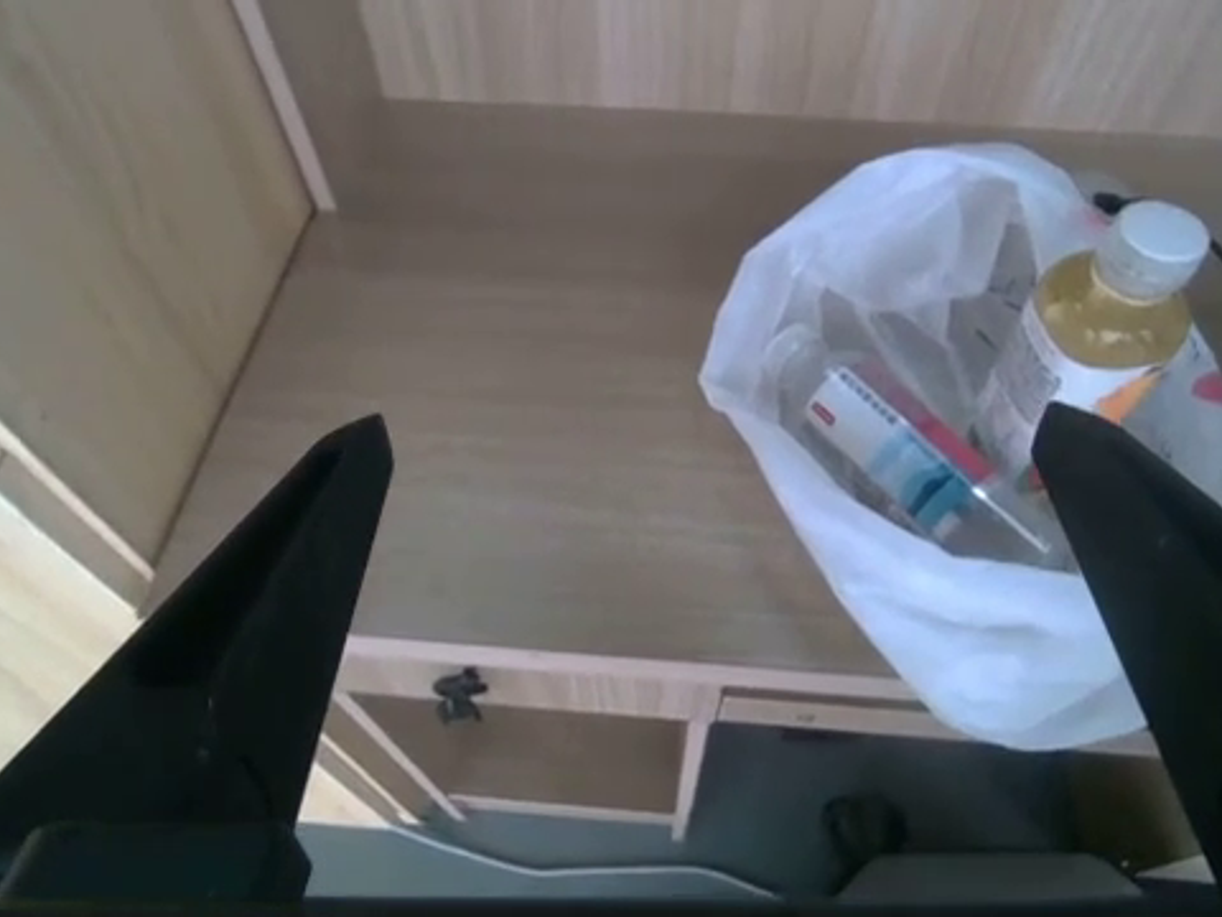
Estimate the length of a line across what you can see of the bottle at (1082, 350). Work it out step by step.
Real size ≈ 15.3 cm
Edge pixels: (1001, 461), (1186, 211)
Apparent size = √((1186 − 1001)² + (461 − 211)²) = 311 px
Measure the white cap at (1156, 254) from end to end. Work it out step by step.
Real size ≈ 3.8 cm
Edge pixels: (1114, 226), (1190, 277)
Apparent size = √((1190 − 1114)² + (277 − 226)²) = 92 px
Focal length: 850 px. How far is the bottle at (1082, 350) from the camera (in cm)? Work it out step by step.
Depth = focal length × real size / apparent size = 850 × 15.3 / 311 = 41.8 cm
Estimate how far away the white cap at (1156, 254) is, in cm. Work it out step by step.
Depth = focal length × real size / apparent size = 850 × 3.8 / 92 = 35.1 cm
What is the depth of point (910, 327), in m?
0.56
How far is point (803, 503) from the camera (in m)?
0.42
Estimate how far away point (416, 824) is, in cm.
106.3
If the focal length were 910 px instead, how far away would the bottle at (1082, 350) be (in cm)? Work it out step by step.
Depth = focal length × real size / apparent size = 910 × 15.3 / 311 = 44.8 cm
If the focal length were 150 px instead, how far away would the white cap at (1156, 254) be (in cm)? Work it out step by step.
Depth = focal length × real size / apparent size = 150 × 3.8 / 92 = 6.2 cm
